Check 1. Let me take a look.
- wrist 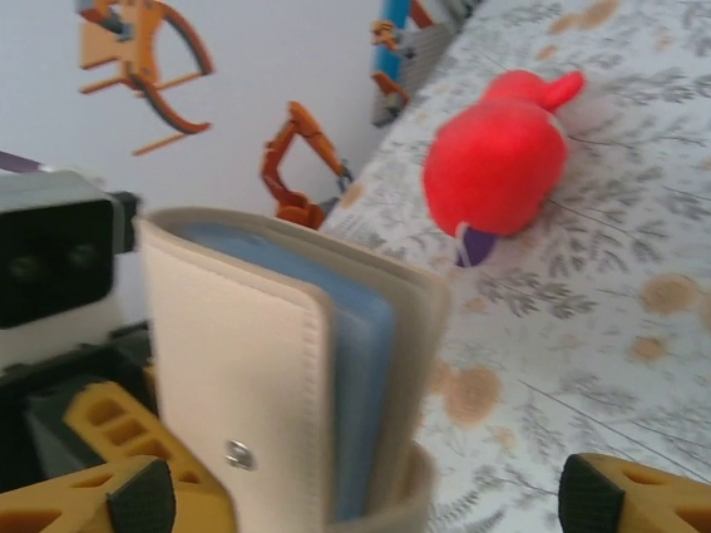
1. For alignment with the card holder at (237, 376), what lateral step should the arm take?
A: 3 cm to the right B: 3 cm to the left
B
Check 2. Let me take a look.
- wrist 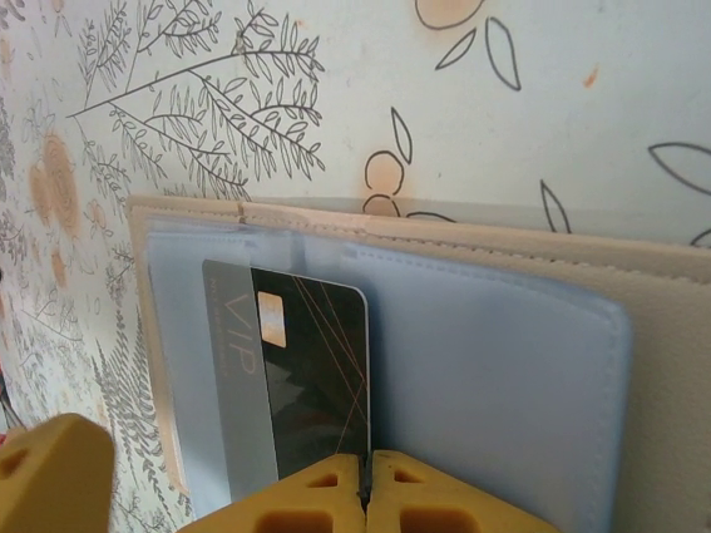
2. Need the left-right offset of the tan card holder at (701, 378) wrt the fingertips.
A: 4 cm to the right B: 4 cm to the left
A
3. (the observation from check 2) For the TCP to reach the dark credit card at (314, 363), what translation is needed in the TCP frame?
1 cm to the left, 2 cm up and 1 cm forward
